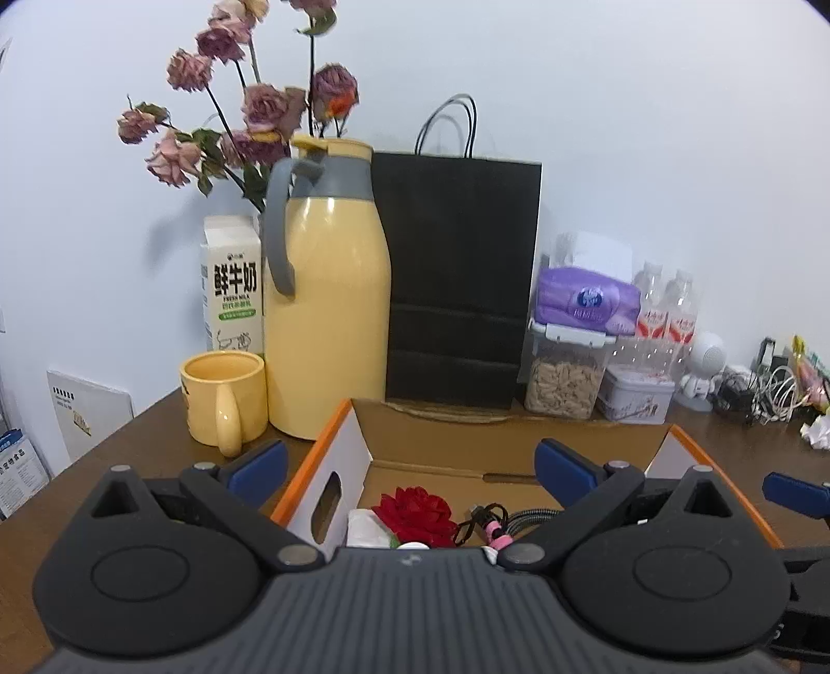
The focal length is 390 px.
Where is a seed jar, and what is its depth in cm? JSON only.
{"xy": [563, 381], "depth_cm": 48.3}
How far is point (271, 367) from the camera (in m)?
0.393
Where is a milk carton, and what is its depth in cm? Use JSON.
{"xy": [231, 283], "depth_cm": 45.2}
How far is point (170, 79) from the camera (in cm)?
35.1
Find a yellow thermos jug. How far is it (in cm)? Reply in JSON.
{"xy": [330, 311], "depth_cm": 36.5}
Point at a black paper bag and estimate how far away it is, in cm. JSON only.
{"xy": [457, 280], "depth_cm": 48.8}
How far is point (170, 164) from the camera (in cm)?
35.6
